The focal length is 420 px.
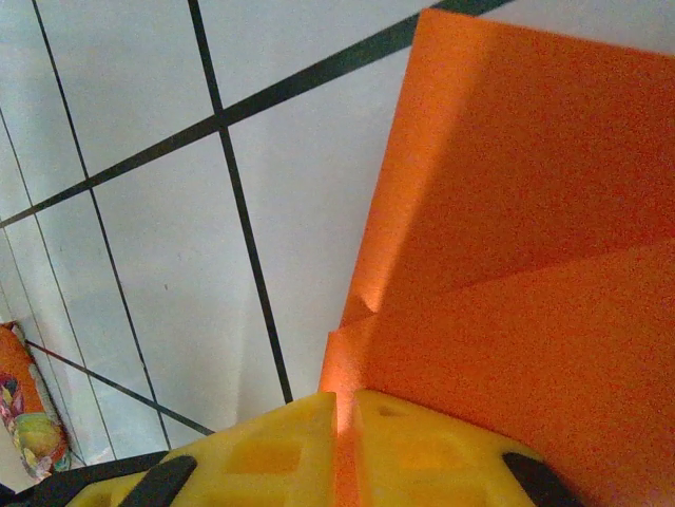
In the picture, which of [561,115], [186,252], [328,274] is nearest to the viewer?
[561,115]

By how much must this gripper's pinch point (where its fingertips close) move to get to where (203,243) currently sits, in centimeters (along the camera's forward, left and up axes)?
(2.7, 4.1, 3.9)

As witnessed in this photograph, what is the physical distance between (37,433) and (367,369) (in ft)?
1.241

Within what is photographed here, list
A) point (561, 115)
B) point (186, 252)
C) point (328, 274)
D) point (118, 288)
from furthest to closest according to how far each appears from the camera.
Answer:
point (118, 288), point (186, 252), point (328, 274), point (561, 115)

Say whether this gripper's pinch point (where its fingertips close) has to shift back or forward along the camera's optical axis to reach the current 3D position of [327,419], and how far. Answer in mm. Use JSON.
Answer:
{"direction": "back", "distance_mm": 18}

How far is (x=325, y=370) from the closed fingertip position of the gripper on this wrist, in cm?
1.1

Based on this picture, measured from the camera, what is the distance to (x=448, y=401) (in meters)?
0.073

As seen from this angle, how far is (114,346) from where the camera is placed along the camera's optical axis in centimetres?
20.3

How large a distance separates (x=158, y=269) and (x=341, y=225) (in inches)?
3.51

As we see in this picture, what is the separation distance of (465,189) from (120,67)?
116 mm

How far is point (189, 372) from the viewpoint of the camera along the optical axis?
0.495ft

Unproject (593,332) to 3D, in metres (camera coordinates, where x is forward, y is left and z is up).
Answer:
(0.056, -0.034, -0.010)

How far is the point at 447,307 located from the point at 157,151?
0.324 feet

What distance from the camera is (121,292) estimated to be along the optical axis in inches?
6.93

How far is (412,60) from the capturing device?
6.2 centimetres

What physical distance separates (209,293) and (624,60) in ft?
0.365

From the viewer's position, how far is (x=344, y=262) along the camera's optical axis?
0.280 ft

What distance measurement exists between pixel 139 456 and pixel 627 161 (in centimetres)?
15.7

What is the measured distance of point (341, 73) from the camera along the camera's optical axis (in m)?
0.073

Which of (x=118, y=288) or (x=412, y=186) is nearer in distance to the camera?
(x=412, y=186)

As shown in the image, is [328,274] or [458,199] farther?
[328,274]

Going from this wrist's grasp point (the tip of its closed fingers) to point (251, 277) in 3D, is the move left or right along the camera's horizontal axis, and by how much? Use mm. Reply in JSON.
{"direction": "left", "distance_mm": 24}

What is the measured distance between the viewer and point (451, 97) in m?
0.059

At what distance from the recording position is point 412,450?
7.0cm

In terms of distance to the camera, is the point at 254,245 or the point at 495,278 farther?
the point at 254,245

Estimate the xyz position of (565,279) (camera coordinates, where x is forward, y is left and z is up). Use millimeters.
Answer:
(56, -31, -3)

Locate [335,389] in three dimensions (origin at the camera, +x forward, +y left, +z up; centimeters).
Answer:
(9.2, 0.0, -2.9)
